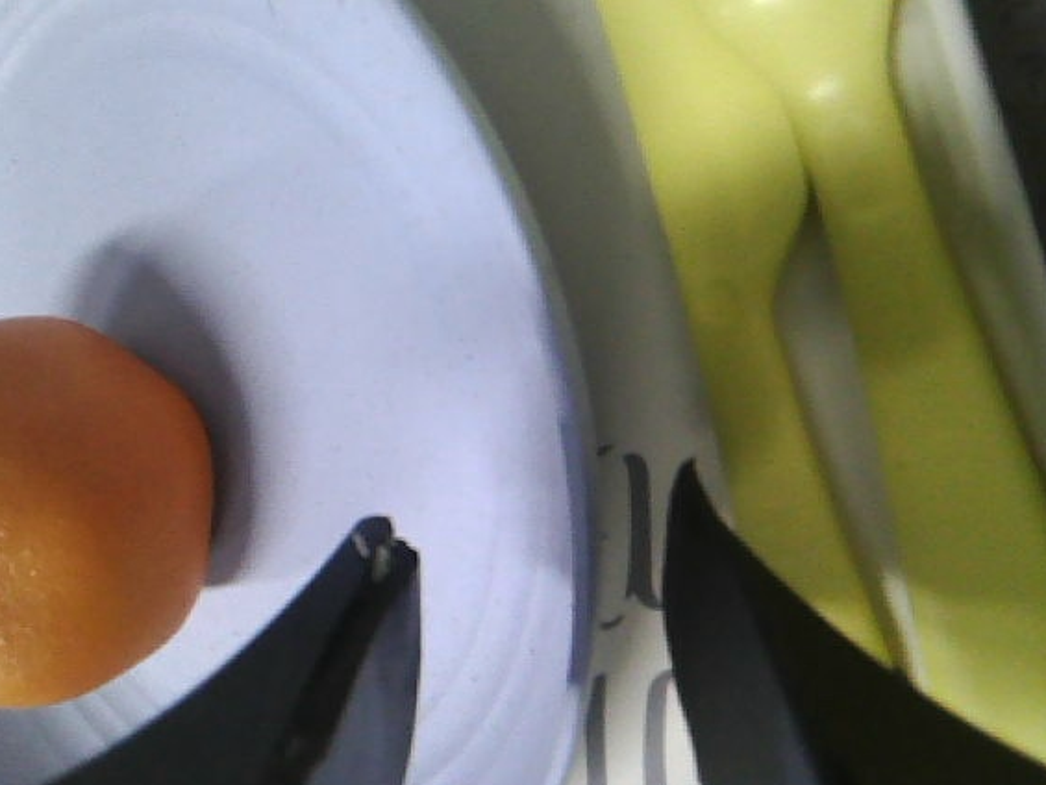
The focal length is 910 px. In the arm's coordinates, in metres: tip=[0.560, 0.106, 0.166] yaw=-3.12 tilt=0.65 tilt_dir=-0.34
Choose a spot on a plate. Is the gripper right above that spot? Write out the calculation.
Plate: at (354, 280)
Where the gripper would land: (664, 506)
Offset right in the picture ≈ -0.061 m
Offset up in the picture ≈ 0.034 m
Picture right, in the arm's axes = (cos(yaw), sin(yaw)) = (cos(-3.12), sin(-3.12)) = (-1.000, -0.022)
Picture up, in the arm's axes = (-sin(yaw), cos(yaw)) = (0.022, -1.000)
Move = offset right × picture right + offset up × picture up = -0.061 × (-1.000, -0.022) + 0.034 × (0.022, -1.000) = (0.062, -0.033) m
Goal = tip + move = (0.560, 0.106) + (0.062, -0.033) = (0.622, 0.073) m
Length of the move = √(0.062² + (-0.033)²) = 0.070 m
Lined up (within 0.02 m)? 0.070 ≥ 0.02, so no
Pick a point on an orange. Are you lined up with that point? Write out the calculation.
Orange: at (52, 511)
Where the gripper would land: (664, 506)
Offset right in the picture ≈ -0.089 m
Offset up in the picture ≈ -0.002 m
Picture right, in the arm's axes = (cos(yaw), sin(yaw)) = (cos(-3.12), sin(-3.12)) = (-1.000, -0.022)
Picture up, in the arm's axes = (-sin(yaw), cos(yaw)) = (0.022, -1.000)
Move = offset right × picture right + offset up × picture up = -0.089 × (-1.000, -0.022) + (-0.002) × (0.022, -1.000) = (0.089, 0.004) m
Goal = tip + move = (0.560, 0.106) + (0.089, 0.004) = (0.649, 0.110) m
Length of the move = √(0.089² + 0.004²) = 0.089 m
Lined up (within 0.02 m)? 0.089 ≥ 0.02, so no
